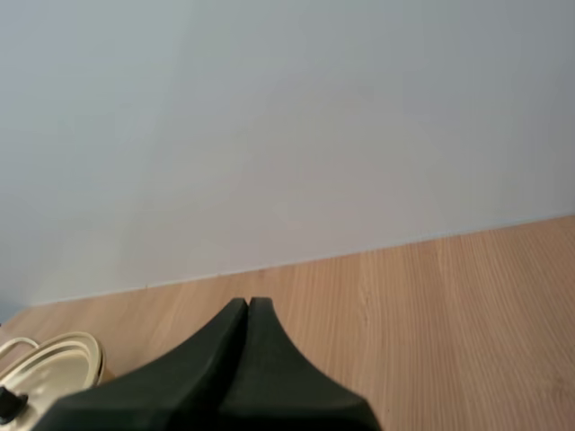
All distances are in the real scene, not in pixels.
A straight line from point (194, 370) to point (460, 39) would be 29.3 centimetres long.
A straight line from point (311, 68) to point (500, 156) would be 18.6 centimetres long.
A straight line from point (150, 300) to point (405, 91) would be 43.8 centimetres long.
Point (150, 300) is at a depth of 51.1 centimetres.
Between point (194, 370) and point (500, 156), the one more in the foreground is point (194, 370).
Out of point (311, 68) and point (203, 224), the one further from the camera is point (203, 224).
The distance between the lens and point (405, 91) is 28.9 centimetres.
